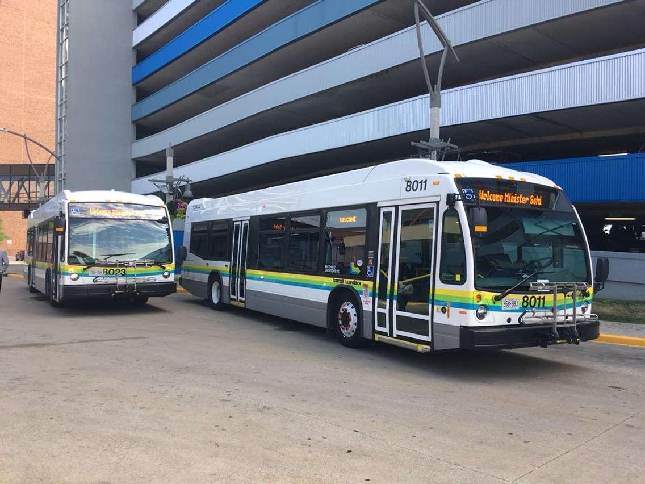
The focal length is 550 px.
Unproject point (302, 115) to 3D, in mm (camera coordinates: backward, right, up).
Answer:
(-30016, -1098, 6885)

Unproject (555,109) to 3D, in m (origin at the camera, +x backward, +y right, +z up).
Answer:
(-17.39, 7.34, 4.17)

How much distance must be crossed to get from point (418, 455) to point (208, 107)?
36.8 metres

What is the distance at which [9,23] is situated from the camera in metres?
70.4

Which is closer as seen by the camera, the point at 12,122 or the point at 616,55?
the point at 616,55

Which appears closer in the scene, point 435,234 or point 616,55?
point 435,234

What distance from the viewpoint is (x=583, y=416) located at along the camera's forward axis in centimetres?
588

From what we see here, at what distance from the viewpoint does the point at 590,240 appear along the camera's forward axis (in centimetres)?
2067

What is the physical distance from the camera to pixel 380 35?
84.0 feet

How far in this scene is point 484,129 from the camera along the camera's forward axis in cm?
2108

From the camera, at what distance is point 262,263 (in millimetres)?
12445

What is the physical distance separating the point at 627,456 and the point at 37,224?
56.8 feet

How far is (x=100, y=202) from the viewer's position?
13312 millimetres

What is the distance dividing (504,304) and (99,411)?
5052 mm

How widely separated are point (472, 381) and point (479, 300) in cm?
116

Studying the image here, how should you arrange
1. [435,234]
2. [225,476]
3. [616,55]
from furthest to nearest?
[616,55] → [435,234] → [225,476]

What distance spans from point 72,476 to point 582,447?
4267mm

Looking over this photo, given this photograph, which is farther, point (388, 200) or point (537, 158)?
point (537, 158)

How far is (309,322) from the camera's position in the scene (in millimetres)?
10641

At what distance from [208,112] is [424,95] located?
16.9 meters

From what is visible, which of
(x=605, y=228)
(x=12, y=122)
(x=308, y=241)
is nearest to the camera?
(x=308, y=241)

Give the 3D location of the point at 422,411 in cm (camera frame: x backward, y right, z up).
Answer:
(-595, 108, -183)

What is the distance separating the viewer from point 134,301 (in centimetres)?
1603
